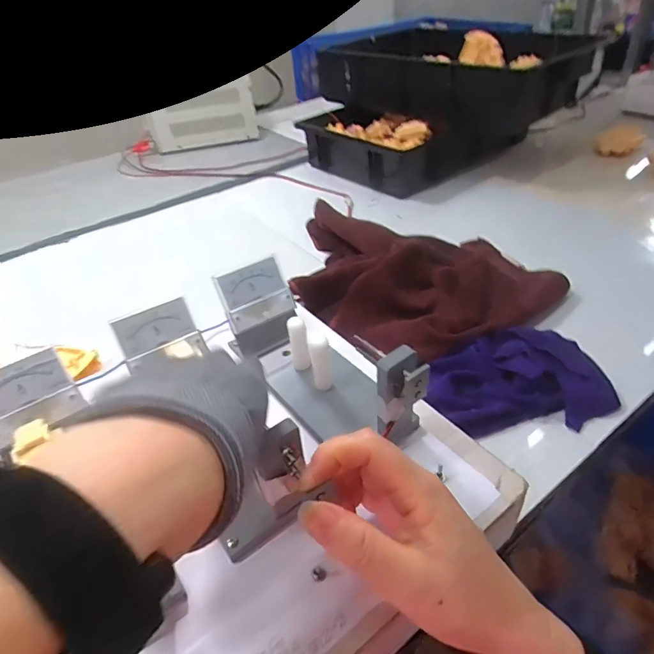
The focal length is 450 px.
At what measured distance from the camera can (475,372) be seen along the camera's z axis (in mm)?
467

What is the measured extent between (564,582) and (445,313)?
0.585 m

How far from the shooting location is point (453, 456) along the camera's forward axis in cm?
33.2

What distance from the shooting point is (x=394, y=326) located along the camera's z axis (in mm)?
523

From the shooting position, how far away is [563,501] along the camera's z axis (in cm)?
85.4

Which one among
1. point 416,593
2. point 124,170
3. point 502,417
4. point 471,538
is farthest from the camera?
point 124,170

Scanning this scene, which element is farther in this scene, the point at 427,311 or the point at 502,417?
the point at 427,311

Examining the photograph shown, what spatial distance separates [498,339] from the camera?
483 millimetres

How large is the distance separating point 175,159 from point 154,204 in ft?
0.887

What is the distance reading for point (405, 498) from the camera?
23.2cm

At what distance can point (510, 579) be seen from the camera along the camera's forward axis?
0.237 m

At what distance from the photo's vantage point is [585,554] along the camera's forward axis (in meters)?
0.810

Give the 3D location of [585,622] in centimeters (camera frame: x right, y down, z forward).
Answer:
(41.5, 47.3, 72.7)

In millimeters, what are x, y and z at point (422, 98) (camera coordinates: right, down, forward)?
(186, -445, 884)

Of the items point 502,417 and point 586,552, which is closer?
point 502,417

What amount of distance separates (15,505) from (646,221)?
139.1 centimetres

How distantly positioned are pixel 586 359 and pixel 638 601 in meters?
0.562

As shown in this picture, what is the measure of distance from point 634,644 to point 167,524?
856 millimetres

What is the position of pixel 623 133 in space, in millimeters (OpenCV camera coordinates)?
(628, -409, 961)

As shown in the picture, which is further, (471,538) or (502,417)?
(502,417)

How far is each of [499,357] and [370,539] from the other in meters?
0.309

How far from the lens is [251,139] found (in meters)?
1.159

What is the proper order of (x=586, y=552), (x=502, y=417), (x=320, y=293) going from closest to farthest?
(x=502, y=417) → (x=320, y=293) → (x=586, y=552)
